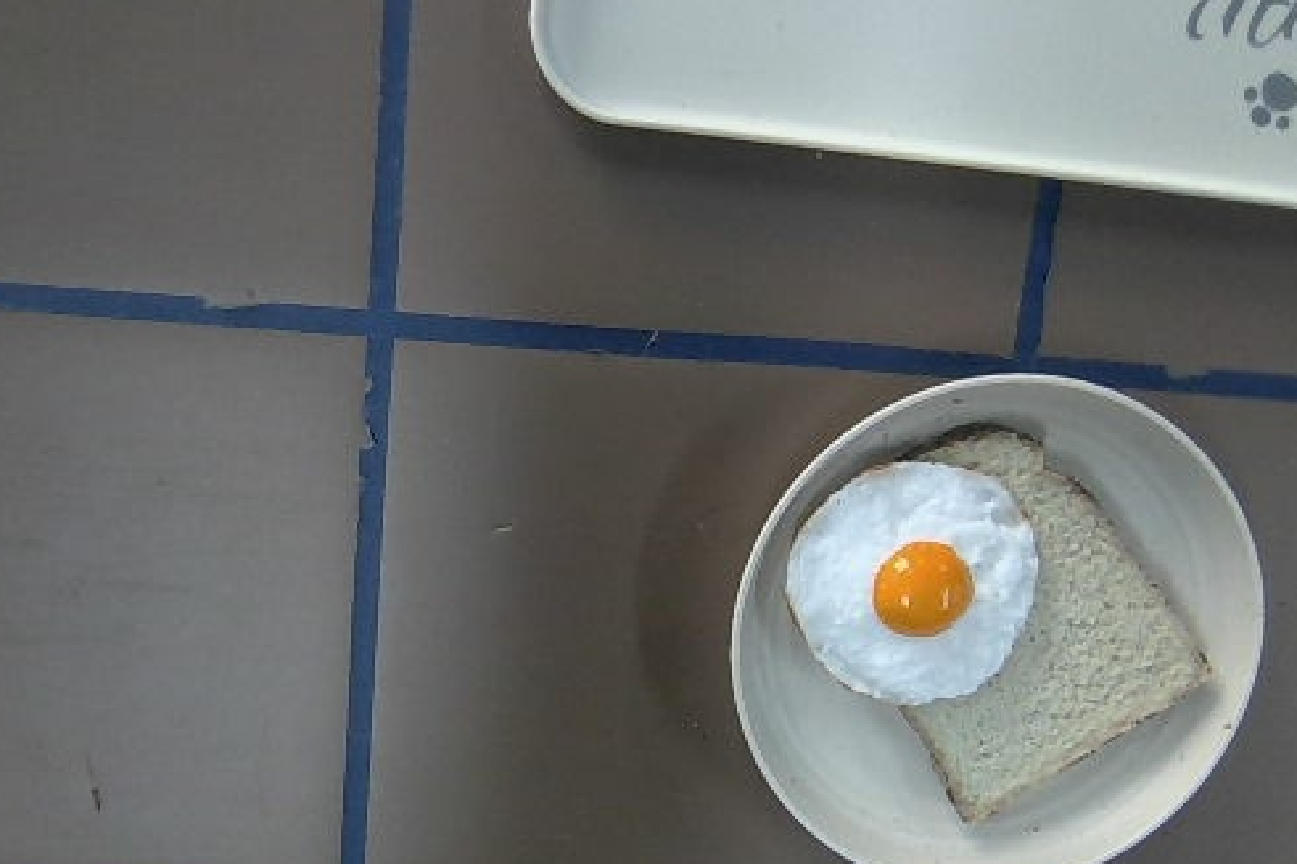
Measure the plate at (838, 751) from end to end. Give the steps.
Physical span ~ 19.8 cm
Opposite edges: (805, 826), (1189, 441)
Span in the image = sqrt((1189 - 805)**2 + (826 - 441)**2) = 544 px
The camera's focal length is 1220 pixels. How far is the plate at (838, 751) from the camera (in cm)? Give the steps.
Distance = focal length * physical span / span in the image = 1220 * 19.8 / 544 = 44.4 cm
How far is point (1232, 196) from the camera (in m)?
0.44
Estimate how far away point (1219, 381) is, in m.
0.46
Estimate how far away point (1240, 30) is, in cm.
43.6
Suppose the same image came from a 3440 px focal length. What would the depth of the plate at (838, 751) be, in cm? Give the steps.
Distance = focal length * physical span / span in the image = 3440 * 19.8 / 544 = 125.2 cm
